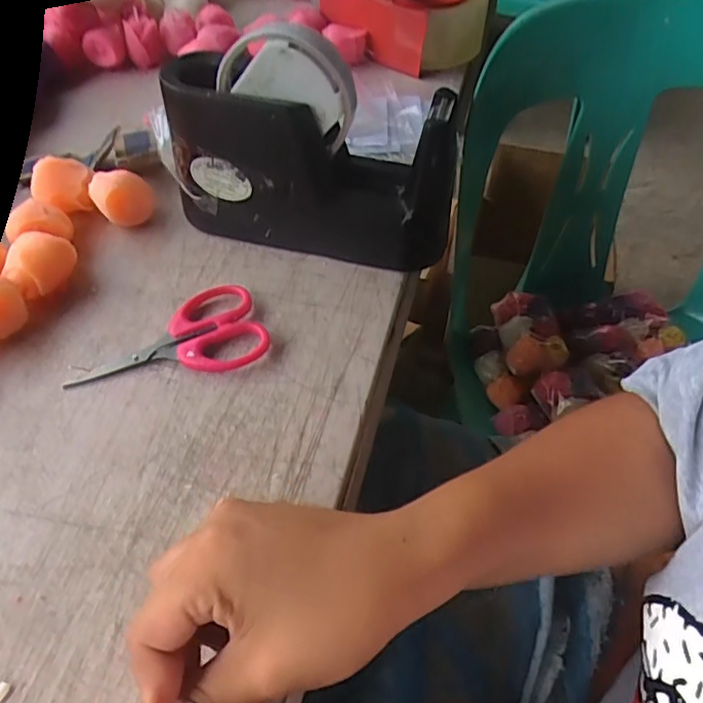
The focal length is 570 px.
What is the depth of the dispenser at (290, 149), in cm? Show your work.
Opposite edges: (170, 139), (453, 185)
Actual size ≈ 17.9 cm
Size in the image = √((453 − 170)² + (185 − 139)²) = 287 px
Depth = focal length × actual size ÷ size in the image = 570 × 17.9 ÷ 287 = 35.6 cm
